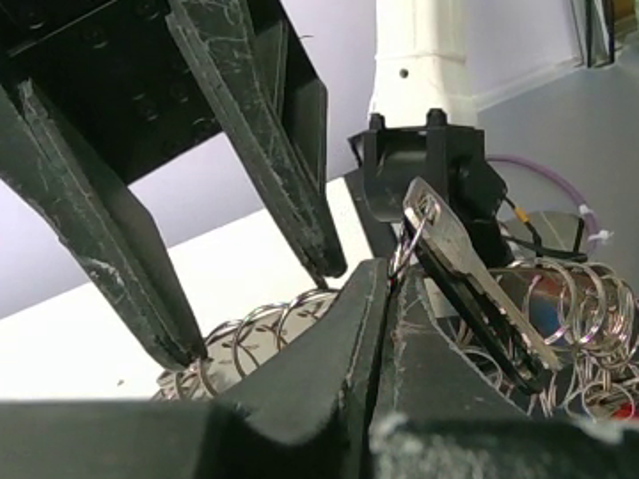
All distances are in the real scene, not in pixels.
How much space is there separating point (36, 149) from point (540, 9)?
69.9cm

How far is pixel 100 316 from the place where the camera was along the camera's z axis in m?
0.733

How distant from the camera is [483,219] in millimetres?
504

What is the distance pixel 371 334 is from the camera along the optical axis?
0.103 m

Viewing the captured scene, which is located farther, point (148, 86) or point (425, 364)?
point (148, 86)

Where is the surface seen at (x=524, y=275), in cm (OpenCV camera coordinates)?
(4.9, 0.9, 16.2)

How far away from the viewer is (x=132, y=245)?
162mm

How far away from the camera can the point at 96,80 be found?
0.177m

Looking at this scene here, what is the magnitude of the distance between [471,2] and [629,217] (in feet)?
1.052

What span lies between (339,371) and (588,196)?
55.0 centimetres

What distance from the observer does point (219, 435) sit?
3.9 cm

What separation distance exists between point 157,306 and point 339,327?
6.5cm

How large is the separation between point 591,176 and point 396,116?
0.235 m

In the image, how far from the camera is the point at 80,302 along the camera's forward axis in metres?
0.771

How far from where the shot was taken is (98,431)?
0.035 m

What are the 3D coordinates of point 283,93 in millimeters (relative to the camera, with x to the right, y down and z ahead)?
(-9, -36, 170)

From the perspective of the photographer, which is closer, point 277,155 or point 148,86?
point 277,155

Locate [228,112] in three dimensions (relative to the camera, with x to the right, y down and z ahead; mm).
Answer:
(-20, -29, 159)

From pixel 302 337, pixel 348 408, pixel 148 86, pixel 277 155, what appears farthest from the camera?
pixel 148 86

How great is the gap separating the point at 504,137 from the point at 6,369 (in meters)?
0.545

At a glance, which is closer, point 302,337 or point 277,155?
point 302,337

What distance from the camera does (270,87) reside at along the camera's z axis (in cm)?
16.4

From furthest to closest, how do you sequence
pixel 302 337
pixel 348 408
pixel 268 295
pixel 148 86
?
pixel 268 295 > pixel 148 86 > pixel 302 337 > pixel 348 408
